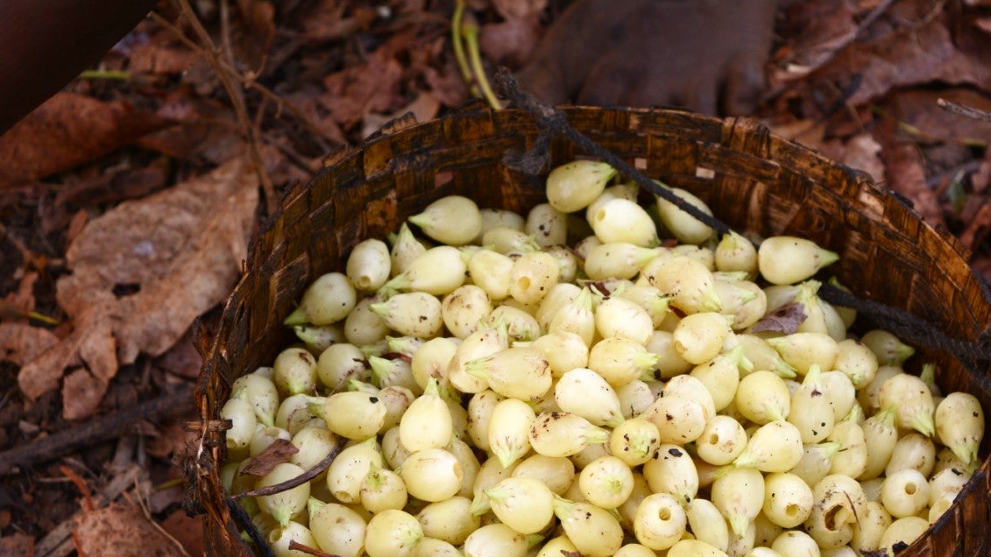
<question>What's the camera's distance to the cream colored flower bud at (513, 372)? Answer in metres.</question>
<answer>Looks like 0.331 metres.</answer>
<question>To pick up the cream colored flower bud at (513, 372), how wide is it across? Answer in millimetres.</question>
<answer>Looks like 10 millimetres.</answer>
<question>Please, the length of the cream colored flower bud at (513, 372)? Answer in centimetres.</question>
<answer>1.8 centimetres.</answer>
